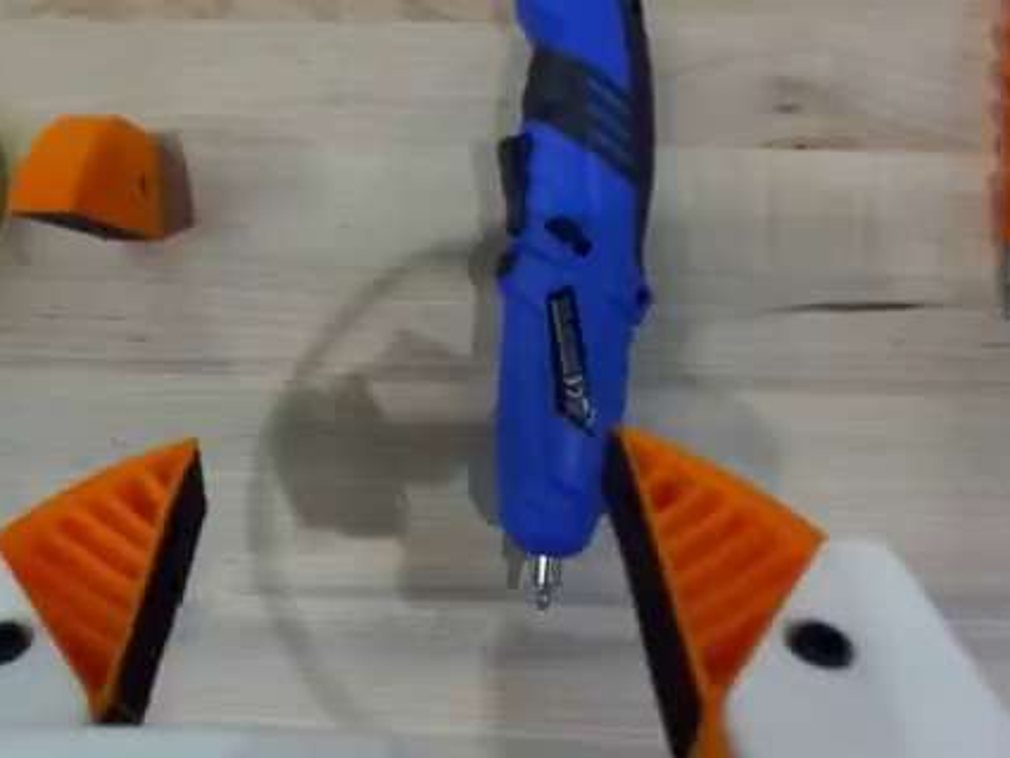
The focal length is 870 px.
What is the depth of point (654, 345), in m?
0.341
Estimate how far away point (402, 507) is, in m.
0.353
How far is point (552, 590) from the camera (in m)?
0.342
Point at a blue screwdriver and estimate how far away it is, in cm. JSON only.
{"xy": [576, 162], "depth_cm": 29.9}
